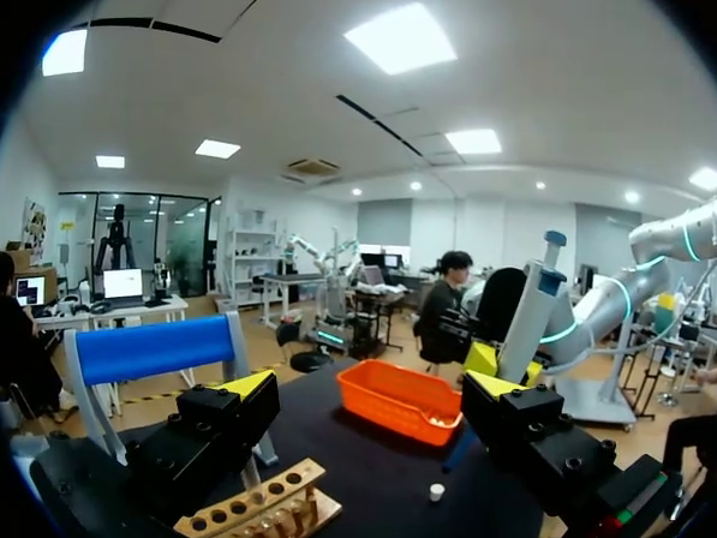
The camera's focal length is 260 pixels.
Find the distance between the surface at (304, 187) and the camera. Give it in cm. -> Roughly 521.0 cm from the viewpoint.
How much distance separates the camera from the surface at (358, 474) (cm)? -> Maybe 33.7 cm.
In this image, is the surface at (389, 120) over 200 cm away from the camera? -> Yes.
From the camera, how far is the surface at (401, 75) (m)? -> 1.626 m or so.
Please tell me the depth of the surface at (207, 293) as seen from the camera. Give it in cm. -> Looks like 518.0 cm.
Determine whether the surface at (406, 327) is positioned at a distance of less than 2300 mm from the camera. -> No.
